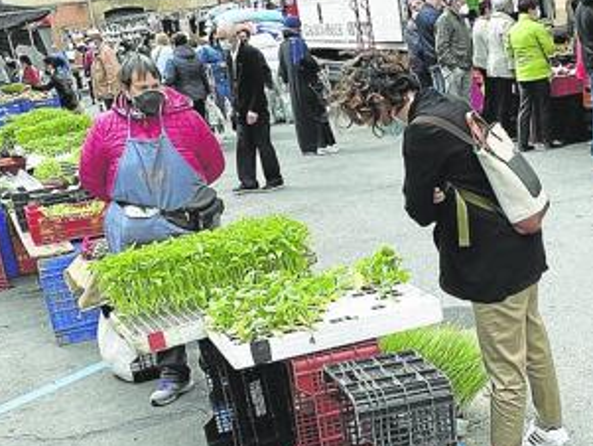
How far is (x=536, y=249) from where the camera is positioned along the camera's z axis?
12.5 feet

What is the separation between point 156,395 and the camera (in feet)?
18.5

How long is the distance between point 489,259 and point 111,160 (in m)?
2.47

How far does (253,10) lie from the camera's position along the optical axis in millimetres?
22643

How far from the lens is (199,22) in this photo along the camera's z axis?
1042 inches

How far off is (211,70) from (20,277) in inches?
361

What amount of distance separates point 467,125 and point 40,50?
22802 millimetres

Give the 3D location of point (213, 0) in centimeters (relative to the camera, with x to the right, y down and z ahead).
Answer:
(-339, -911, 3895)

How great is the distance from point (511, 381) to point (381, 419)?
2.69ft

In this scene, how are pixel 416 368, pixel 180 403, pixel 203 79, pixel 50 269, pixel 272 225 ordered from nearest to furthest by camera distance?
pixel 416 368
pixel 272 225
pixel 180 403
pixel 50 269
pixel 203 79

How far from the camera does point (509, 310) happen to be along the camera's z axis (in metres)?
3.77

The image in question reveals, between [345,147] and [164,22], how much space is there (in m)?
13.7

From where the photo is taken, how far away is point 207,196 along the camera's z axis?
17.9ft

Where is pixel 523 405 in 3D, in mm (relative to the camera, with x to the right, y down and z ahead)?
(936, 752, 3874)

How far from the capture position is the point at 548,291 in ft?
21.2

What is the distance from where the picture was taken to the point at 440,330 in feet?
16.3

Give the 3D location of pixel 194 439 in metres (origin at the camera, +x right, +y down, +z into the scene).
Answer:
(-0.55, 1.16, 5.08)

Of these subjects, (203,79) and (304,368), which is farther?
(203,79)

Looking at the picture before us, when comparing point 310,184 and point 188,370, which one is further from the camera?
point 310,184

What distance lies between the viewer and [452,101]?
3.78 m

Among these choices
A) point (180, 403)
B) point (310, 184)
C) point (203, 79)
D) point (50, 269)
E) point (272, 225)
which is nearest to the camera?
point (272, 225)

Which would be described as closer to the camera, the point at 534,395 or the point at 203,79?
the point at 534,395

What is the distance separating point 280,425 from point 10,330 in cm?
375
